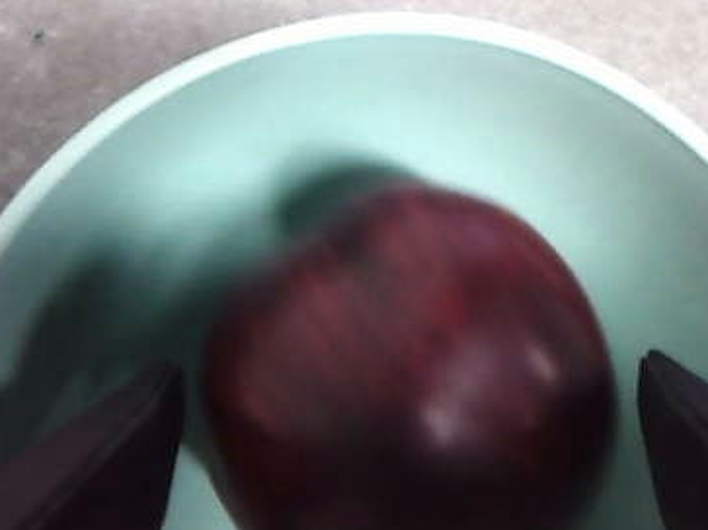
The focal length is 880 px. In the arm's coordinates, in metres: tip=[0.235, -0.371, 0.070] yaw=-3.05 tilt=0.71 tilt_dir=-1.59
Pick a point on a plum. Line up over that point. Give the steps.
Plum: pixel (410, 390)
Going straight down, the gripper lands at: (421, 381)
Gap right in the image ~ -0.003 m
Gap up in the image ~ -0.004 m
Image right, in the arm's axes = (cos(yaw), sin(yaw)) = (cos(-3.05), sin(-3.05)) = (-0.996, -0.091)
Image up, in the arm's axes = (-sin(yaw), cos(yaw)) = (0.091, -0.996)
Move = gap right * image right + gap up * image up = -0.003 * (-0.996, -0.091) + (-0.004) * (0.091, -0.996) = (0.003, 0.004) m
Goal = tip + move = (0.235, -0.371) + (0.003, 0.004) = (0.238, -0.367) m
Distance to move = sqrt(0.003**2 + 0.004**2) = 0.005 m
Already lined up (within 0.02 m)? 0.005 < 0.02, so yes
